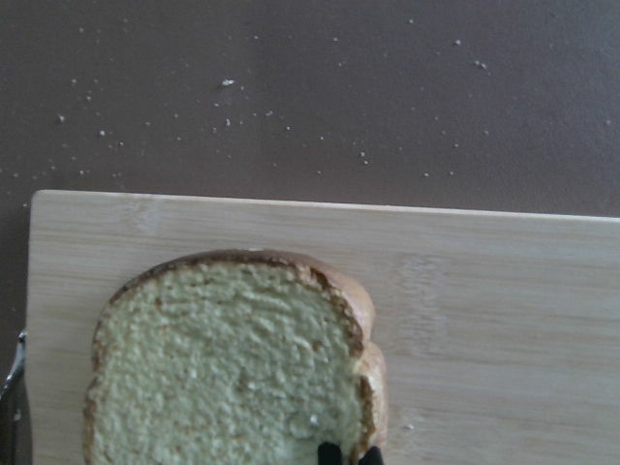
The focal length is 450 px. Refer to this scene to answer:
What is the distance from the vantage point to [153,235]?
7.15 inches

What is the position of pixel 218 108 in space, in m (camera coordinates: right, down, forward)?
(-0.040, -0.053, 0.195)

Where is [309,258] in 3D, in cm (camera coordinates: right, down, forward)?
(-0.1, 0.9, 15.3)

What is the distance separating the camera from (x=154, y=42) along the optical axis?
0.651ft

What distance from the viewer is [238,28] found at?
193mm

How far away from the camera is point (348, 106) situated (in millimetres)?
187

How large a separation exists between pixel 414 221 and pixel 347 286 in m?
0.04

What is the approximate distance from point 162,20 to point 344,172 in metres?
0.11

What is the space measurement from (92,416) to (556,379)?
162 mm

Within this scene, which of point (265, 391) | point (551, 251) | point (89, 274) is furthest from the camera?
point (89, 274)

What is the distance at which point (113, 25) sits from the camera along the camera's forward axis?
20.1 centimetres

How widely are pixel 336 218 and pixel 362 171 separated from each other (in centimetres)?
2.8

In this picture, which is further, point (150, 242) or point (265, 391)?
point (150, 242)

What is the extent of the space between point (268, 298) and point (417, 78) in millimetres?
110

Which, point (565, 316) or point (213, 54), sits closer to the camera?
point (565, 316)

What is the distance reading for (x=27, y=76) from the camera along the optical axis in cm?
20.7

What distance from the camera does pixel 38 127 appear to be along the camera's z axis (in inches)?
8.14

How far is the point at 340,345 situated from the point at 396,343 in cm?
4.1

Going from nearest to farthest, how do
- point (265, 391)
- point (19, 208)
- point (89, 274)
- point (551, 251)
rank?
1. point (265, 391)
2. point (551, 251)
3. point (89, 274)
4. point (19, 208)

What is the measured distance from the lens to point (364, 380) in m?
0.13

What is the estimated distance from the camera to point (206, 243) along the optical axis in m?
0.18

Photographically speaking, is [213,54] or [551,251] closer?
[551,251]

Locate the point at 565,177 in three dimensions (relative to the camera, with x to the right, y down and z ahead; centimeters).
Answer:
(10.0, -2.1, 17.6)
